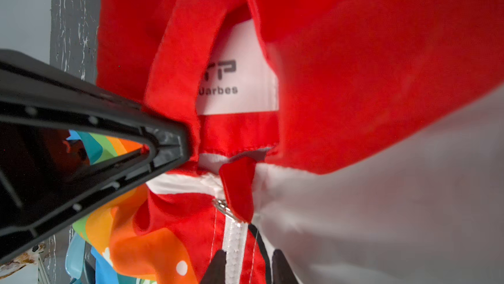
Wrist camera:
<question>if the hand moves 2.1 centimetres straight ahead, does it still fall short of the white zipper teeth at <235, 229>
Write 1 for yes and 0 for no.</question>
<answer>0</answer>
